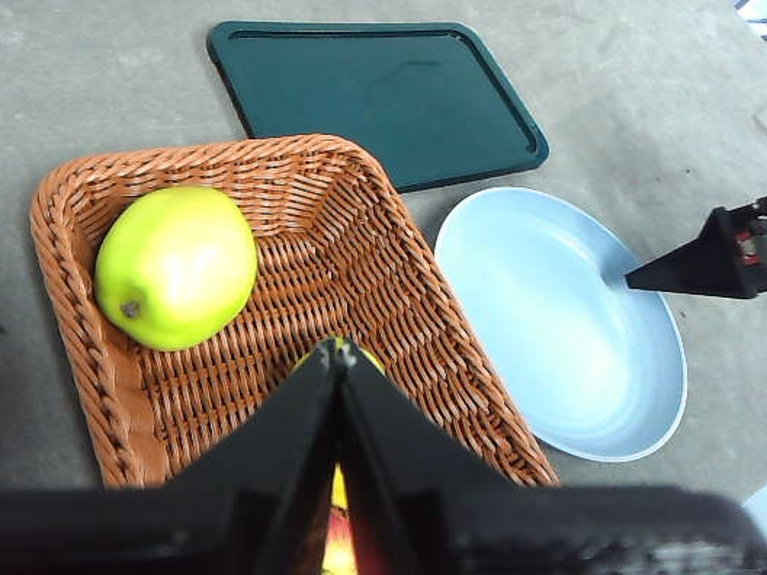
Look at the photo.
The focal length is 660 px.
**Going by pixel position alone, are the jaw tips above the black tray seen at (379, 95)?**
No.

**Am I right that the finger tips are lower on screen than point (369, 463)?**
No.

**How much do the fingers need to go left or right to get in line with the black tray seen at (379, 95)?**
Right by 3.4 centimetres.

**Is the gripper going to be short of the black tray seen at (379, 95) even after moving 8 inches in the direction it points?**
Yes.

